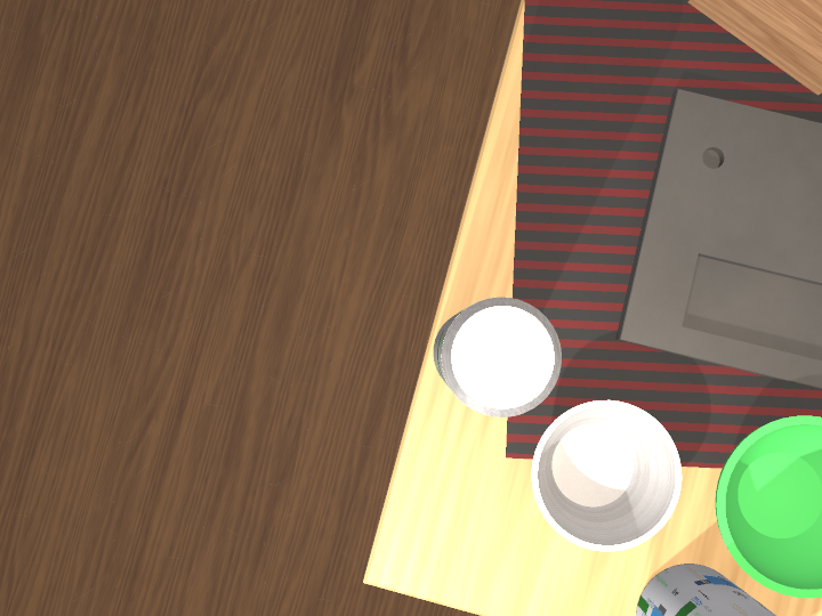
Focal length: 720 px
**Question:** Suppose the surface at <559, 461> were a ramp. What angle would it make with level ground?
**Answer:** ~0 degrees

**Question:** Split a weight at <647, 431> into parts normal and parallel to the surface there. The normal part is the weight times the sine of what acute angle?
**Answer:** ~23 degrees

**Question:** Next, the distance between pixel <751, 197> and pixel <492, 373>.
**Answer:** ~0.24 m

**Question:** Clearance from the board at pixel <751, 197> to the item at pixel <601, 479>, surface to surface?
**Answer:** ~0.04 m

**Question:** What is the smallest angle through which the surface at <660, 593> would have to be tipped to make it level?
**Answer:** ~90 degrees

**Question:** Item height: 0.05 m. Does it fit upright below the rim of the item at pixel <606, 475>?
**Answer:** nope

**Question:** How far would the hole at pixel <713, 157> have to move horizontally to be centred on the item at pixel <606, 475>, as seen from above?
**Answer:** ~0.20 m

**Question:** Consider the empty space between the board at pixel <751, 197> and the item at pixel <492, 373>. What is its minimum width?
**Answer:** ~0.06 m

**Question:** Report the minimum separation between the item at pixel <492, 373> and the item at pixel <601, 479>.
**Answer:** ~0.03 m

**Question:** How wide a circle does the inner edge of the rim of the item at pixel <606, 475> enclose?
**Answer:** ~0.08 m

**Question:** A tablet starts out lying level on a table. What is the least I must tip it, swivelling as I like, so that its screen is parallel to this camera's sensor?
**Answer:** ~3 degrees

